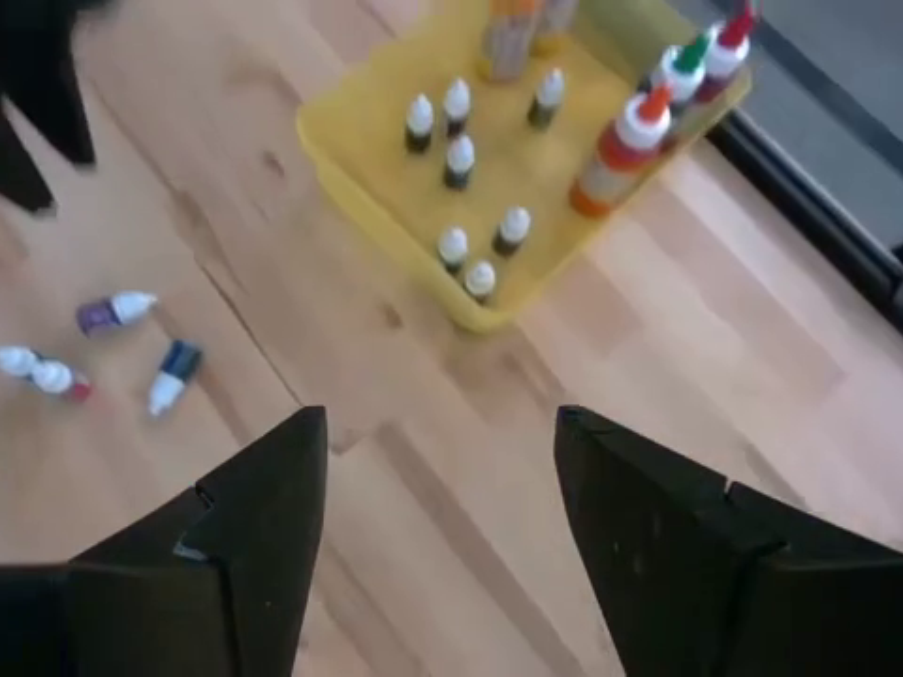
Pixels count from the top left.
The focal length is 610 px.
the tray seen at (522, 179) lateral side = right
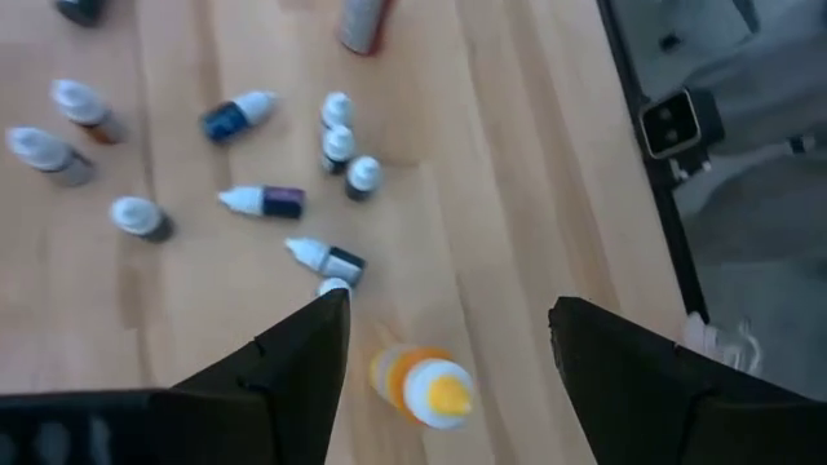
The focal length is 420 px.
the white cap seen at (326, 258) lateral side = left
